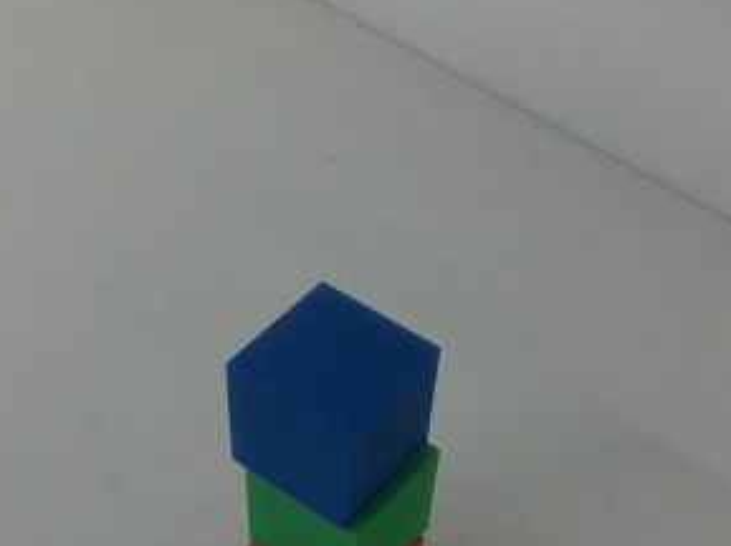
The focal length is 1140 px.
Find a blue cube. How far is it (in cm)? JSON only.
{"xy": [332, 377], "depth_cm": 36.1}
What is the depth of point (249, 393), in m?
0.365
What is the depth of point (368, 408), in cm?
35.5
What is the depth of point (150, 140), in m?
0.672
